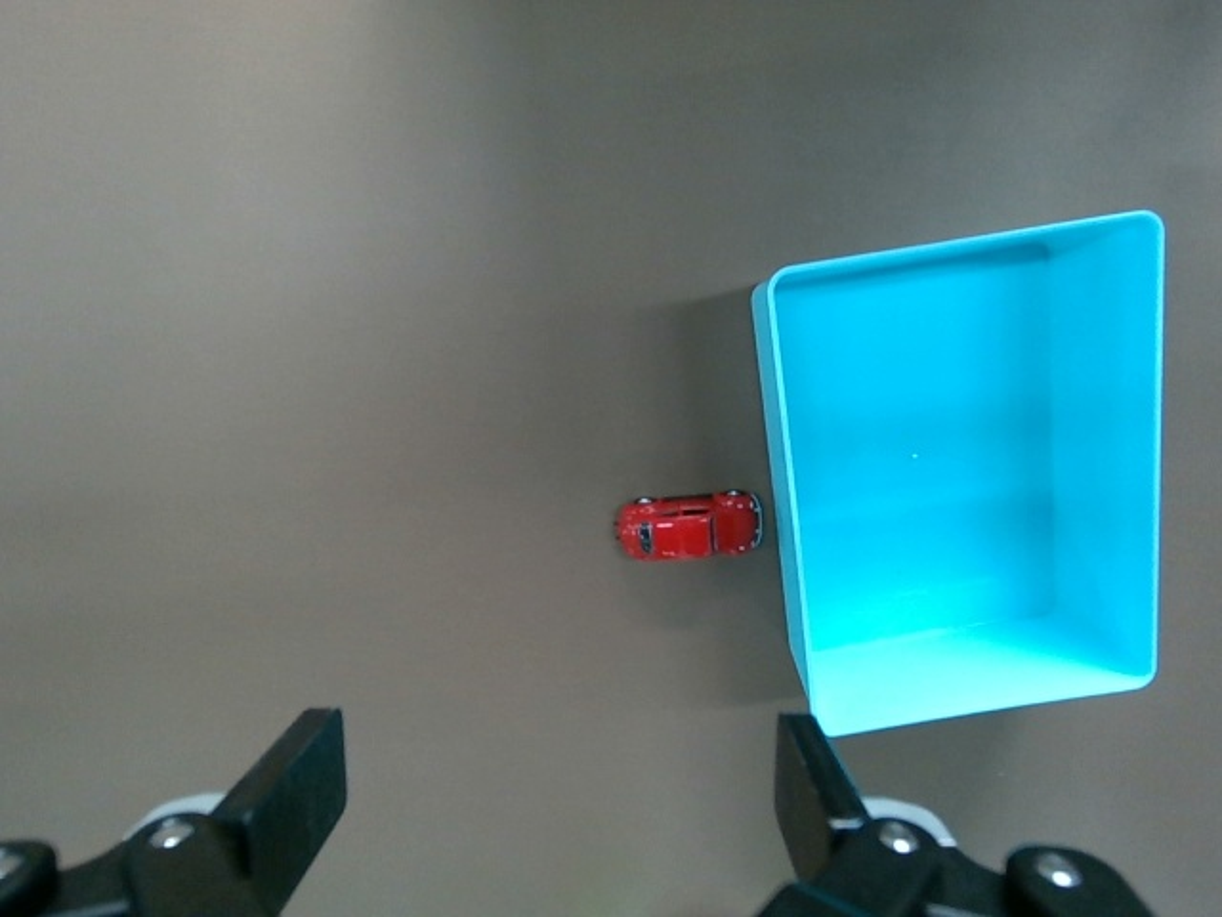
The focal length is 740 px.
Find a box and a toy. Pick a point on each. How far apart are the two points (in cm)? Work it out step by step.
Box: at (783, 480), depth ~ 50.1 cm
Toy: at (690, 526), depth ~ 53.9 cm
Difference in the image plane ~ 6.9 cm
Depth difference = 53.9 - 50.1 = 3.8 cm
Distance = sqrt(difference in the image plane**2 + depth difference**2) = sqrt(6.9**2 + 3.8**2) = 7.9 cm
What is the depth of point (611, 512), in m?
0.566
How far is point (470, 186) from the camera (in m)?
0.511
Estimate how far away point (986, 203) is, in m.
0.521
